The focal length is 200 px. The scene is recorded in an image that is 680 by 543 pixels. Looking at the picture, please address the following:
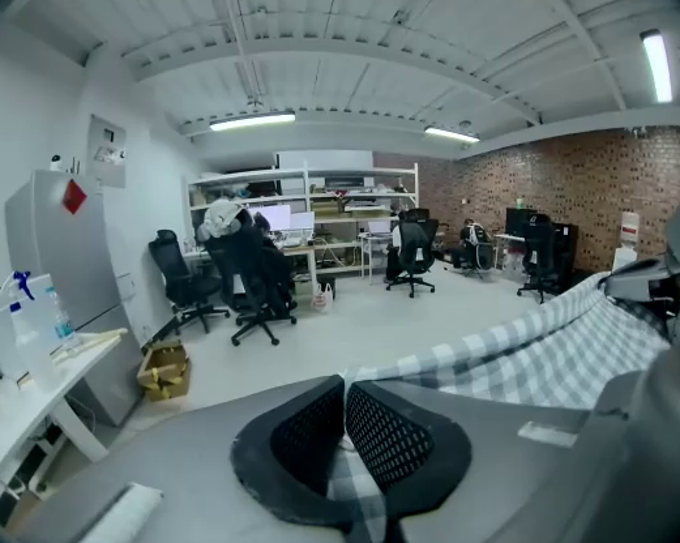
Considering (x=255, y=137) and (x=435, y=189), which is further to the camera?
(x=435, y=189)

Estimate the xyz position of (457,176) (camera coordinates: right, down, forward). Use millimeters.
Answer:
(2833, -2278, 4079)

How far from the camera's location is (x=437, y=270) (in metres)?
3.503

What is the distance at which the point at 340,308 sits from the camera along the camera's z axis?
225.1cm

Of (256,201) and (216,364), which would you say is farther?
(256,201)

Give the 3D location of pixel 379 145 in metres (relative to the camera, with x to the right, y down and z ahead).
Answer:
(0.779, -2.481, 3.450)

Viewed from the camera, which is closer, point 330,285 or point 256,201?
point 330,285

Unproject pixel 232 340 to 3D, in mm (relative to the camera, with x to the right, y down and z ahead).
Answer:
(-946, 610, 1561)

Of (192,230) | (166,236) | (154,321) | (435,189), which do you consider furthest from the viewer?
(435,189)

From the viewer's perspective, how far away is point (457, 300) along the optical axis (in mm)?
2276

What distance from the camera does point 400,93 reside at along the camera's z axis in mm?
2179

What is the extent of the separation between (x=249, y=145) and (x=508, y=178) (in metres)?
4.806

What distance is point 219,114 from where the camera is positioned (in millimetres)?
2274

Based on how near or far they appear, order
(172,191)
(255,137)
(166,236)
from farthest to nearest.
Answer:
(255,137)
(172,191)
(166,236)

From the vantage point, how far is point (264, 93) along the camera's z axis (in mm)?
2016

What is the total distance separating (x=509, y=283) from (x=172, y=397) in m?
4.300

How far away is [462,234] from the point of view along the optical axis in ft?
10.225

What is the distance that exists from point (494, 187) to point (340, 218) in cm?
320.8

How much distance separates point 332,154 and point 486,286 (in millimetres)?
4928

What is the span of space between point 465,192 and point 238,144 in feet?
15.933

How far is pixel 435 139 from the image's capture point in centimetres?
350.7

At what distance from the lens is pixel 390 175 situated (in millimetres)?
3363

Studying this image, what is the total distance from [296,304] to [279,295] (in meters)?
0.892
